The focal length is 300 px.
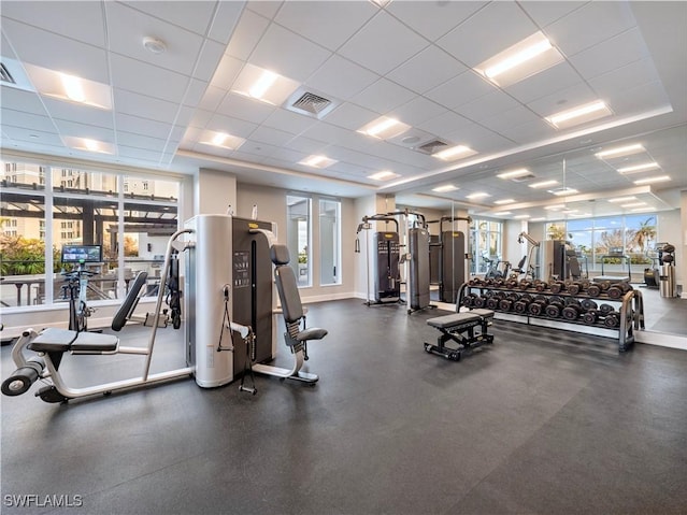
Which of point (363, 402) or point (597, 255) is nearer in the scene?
point (363, 402)

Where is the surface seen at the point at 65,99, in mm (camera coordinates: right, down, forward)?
(-3110, -1768, 3387)

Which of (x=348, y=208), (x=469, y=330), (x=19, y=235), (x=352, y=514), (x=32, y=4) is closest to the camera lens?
(x=352, y=514)

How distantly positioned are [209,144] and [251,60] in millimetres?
2480

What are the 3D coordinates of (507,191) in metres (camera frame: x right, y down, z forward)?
(4.29, -1.71, 7.87)

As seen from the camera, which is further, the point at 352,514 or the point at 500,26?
the point at 500,26

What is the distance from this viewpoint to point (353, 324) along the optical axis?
18.8ft

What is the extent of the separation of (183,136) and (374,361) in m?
4.20

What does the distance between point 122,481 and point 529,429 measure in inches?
108

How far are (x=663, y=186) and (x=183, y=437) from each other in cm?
927

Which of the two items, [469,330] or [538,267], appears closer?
[469,330]

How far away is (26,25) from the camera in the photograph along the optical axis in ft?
7.67

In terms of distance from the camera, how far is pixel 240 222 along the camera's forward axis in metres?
3.36

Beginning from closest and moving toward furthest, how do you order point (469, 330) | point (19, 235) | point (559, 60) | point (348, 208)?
point (559, 60) < point (469, 330) < point (19, 235) < point (348, 208)

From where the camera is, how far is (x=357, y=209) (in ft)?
30.5

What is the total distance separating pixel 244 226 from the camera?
340 cm

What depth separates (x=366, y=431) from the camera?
7.37ft

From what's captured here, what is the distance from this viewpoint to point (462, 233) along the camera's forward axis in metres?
8.23

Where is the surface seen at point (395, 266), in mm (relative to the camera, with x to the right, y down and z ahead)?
(1383, 226, 8083)

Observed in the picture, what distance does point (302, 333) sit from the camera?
288cm

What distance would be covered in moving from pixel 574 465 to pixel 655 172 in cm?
688

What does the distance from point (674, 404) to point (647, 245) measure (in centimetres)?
410

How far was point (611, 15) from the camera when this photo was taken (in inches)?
97.4
